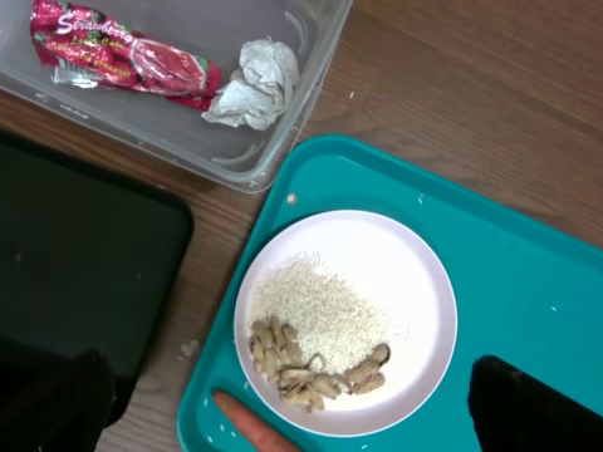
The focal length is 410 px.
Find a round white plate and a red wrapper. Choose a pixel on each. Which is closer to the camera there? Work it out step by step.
Round white plate: at (371, 250), depth ≈ 35.2 cm
Red wrapper: at (103, 55), depth ≈ 30.9 cm
Comparison: 30.9 < 35.2
Closer: red wrapper
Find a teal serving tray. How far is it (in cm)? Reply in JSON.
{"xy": [560, 305], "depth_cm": 37.4}
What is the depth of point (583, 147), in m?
0.384
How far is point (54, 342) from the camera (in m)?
0.330
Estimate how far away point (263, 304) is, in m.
0.340
